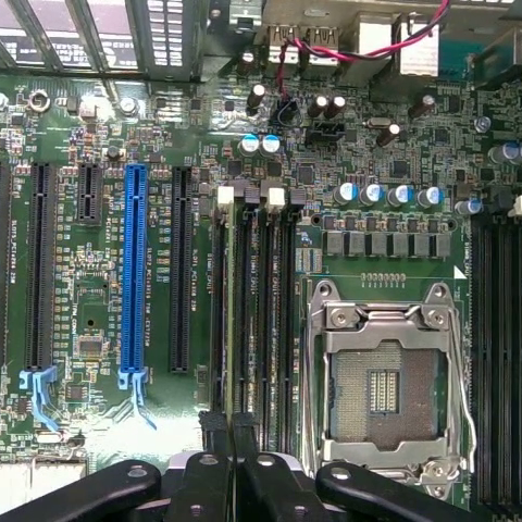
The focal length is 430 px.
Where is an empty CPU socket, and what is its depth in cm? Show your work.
Position in the image: (388, 381)
Edges: (386, 301), (386, 469)
Size in pixels = 469 − 301 = 168 px
True size ≈ 7.7 cm
Depth = focal length × true size / size in pixels = 430 × 7.7 / 168 = 19.7 cm
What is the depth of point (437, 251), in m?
0.201
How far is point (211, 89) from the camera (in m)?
0.202
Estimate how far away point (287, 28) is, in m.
0.186
